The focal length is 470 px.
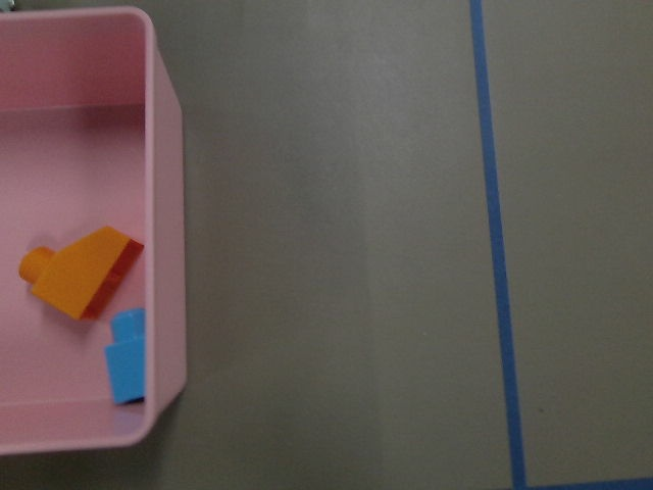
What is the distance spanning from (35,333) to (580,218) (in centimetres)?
41.4

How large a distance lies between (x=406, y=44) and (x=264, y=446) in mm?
327

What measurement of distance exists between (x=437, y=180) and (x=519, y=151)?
0.071 metres

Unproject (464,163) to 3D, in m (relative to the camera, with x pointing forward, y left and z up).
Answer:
(0.369, -0.107, 0.062)

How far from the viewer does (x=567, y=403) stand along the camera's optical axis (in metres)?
0.343

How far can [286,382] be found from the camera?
1.110 ft

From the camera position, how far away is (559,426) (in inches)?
13.40

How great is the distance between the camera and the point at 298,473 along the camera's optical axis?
0.329 meters

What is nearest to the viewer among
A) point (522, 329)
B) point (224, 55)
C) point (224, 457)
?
point (224, 457)

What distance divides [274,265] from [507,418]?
201 mm

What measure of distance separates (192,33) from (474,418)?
36.7 cm

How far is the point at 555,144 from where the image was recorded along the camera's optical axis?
374 millimetres

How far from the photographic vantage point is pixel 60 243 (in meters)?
0.348

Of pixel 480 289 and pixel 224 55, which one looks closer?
pixel 480 289

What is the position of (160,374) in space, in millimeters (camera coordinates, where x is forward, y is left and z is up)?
(257, 91, -71)

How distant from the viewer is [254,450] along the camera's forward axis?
0.330 metres

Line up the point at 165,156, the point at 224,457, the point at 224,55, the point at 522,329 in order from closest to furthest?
the point at 165,156 → the point at 224,457 → the point at 522,329 → the point at 224,55

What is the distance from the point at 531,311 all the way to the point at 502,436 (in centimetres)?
9.2

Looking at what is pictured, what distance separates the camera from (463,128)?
14.72 inches

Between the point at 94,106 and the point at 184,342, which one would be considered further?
the point at 94,106

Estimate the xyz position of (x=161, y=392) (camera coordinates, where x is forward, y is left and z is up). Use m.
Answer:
(0.258, 0.091, -0.081)

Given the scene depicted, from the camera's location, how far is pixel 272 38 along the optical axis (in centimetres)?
38.1
